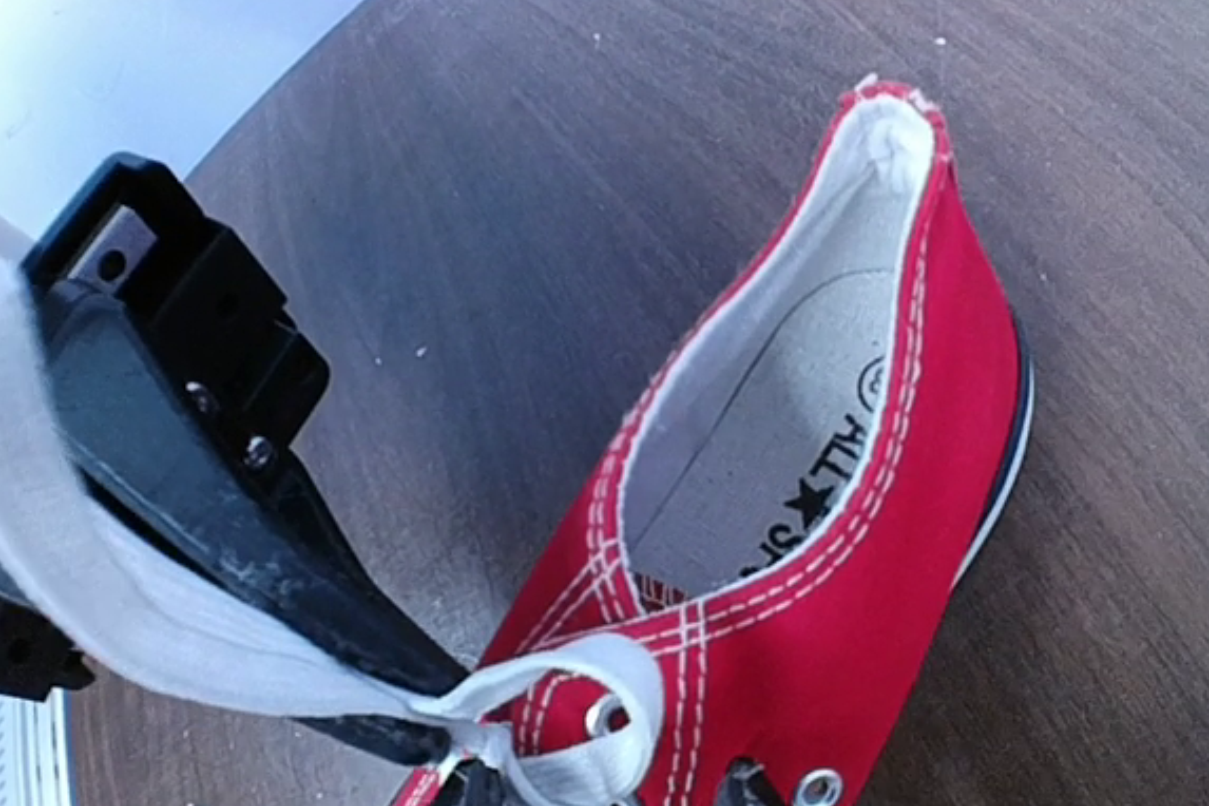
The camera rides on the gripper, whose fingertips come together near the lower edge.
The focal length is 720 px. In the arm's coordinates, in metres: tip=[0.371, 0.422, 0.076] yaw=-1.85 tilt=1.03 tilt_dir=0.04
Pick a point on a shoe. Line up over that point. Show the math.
Shoe: at (781, 517)
Where the gripper would land: (604, 790)
Gap right in the image ≈ 0.022 m
Gap up in the image ≈ 0.050 m
Image right, in the arm's axes = (cos(yaw), sin(yaw)) = (cos(-1.85), sin(-1.85)) = (-0.276, -0.961)
Image up, in the arm's axes = (-sin(yaw), cos(yaw)) = (0.961, -0.276)
Move = gap right * image right + gap up * image up = 0.022 * (-0.276, -0.961) + 0.050 * (0.961, -0.276) = (0.042, -0.035) m
Target = tip + move = (0.371, 0.422) + (0.042, -0.035) = (0.413, 0.387) m
Distance to move = sqrt(0.042^2 + (-0.035)^2) = 0.055 m
Lined up to begin with (within 0.02 m)? 0.055 >= 0.02, so no
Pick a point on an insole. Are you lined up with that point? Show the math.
Insole: at (777, 463)
Where the gripper would land: (604, 790)
Gap right in the image ≈ 0.024 m
Gap up in the image ≈ 0.059 m
Image right, in the arm's axes = (cos(yaw), sin(yaw)) = (cos(-1.85), sin(-1.85)) = (-0.276, -0.961)
Image up, in the arm's axes = (-sin(yaw), cos(yaw)) = (0.961, -0.276)
Move = gap right * image right + gap up * image up = 0.024 * (-0.276, -0.961) + 0.059 * (0.961, -0.276) = (0.050, -0.039) m
Target = tip + move = (0.371, 0.422) + (0.050, -0.039) = (0.421, 0.383) m
Distance to move = sqrt(0.050^2 + (-0.039)^2) = 0.063 m
Lined up (within 0.02 m)? 0.063 >= 0.02, so no
